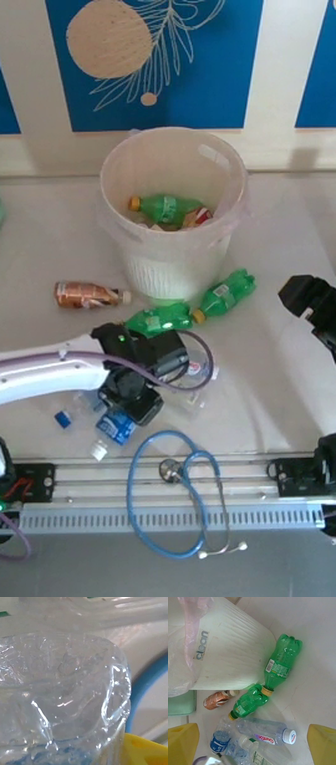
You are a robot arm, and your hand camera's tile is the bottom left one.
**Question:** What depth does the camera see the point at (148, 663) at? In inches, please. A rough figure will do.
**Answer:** 6in.

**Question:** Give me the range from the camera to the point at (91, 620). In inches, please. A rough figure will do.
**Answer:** 5in.

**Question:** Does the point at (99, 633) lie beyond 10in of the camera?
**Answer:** No.

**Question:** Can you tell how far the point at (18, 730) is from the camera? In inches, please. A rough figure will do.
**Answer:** 3in.

